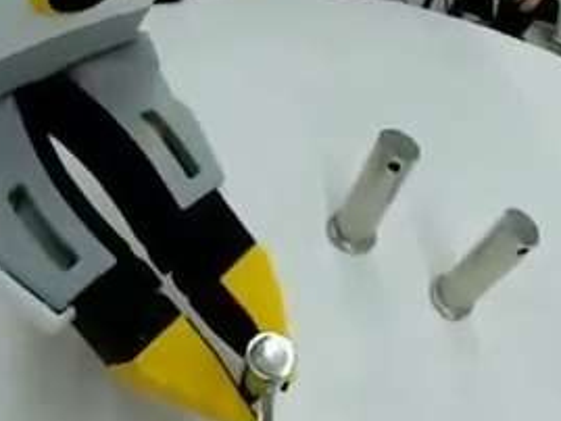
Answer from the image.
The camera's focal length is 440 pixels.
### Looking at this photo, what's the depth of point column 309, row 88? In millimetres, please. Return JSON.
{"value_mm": 302}

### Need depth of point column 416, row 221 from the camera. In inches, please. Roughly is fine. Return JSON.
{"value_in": 10}

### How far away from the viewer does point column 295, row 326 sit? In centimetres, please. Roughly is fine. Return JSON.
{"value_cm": 19}

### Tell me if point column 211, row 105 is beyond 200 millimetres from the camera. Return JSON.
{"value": true}

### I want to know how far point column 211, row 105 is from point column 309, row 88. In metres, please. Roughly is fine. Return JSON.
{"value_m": 0.07}

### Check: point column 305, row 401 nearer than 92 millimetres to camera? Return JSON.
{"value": false}

